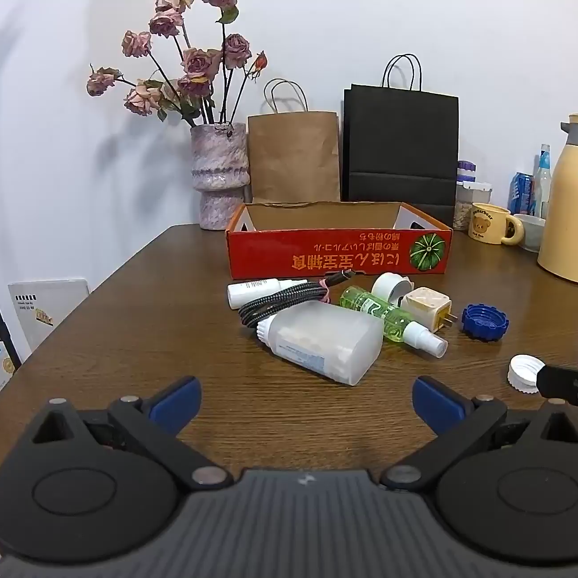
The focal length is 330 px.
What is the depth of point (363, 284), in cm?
45.2
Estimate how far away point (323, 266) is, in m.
0.47
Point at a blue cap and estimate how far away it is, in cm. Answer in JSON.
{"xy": [483, 322], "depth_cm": 31.5}
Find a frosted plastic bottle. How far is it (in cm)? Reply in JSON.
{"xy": [335, 342], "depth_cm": 26.2}
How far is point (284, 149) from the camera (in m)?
0.70
